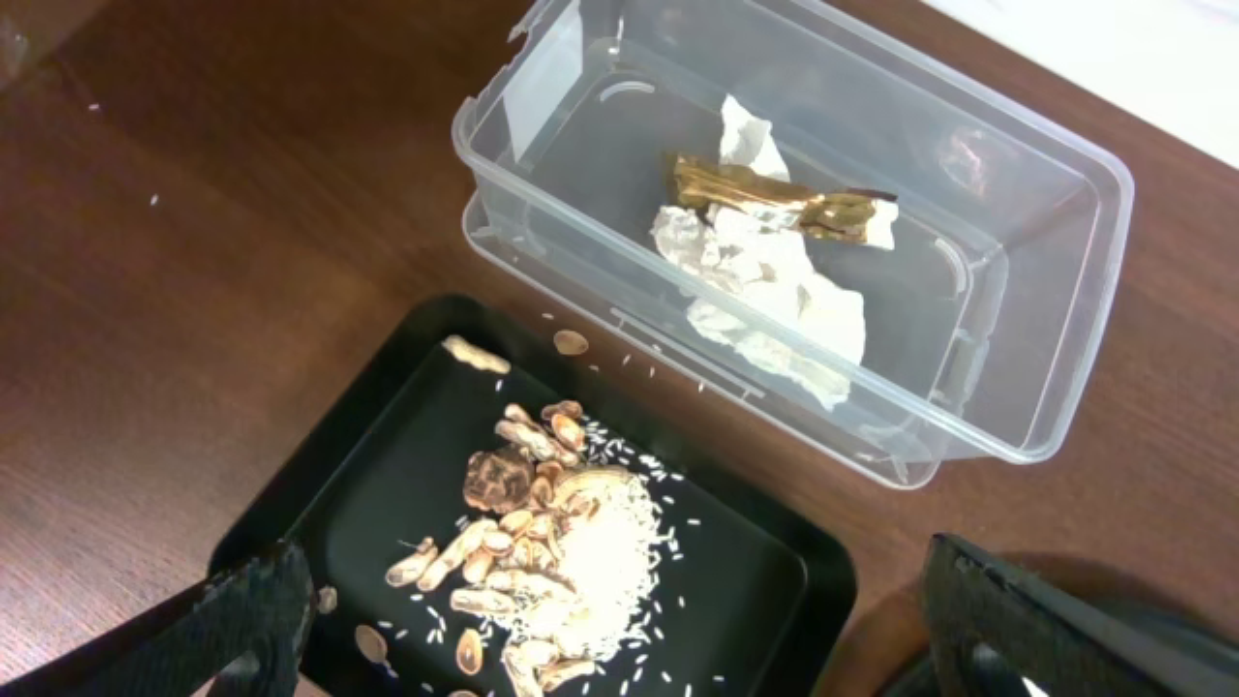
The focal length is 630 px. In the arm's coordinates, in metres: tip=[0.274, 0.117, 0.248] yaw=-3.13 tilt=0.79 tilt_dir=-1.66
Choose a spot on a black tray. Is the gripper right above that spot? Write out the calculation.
Black tray: pixel (362, 492)
Where the gripper would land: (567, 566)
Error right in the picture ≈ -0.110 m
Error up in the picture ≈ 0.035 m
Picture right, in the arm's axes = (cos(yaw), sin(yaw)) = (cos(-3.13), sin(-3.13)) = (-1.000, -0.012)
Picture up, in the arm's axes = (-sin(yaw), cos(yaw)) = (0.012, -1.000)
Move = error right × picture right + error up × picture up = -0.110 × (-1.000, -0.012) + 0.035 × (0.012, -1.000) = (0.110, -0.034) m
New position = tip + move = (0.274, 0.117) + (0.110, -0.034) = (0.384, 0.083) m
Distance to move = √(0.110² + (-0.034)²) = 0.115 m
Lined up (within 0.02 m)? 0.115 ≥ 0.02, so no
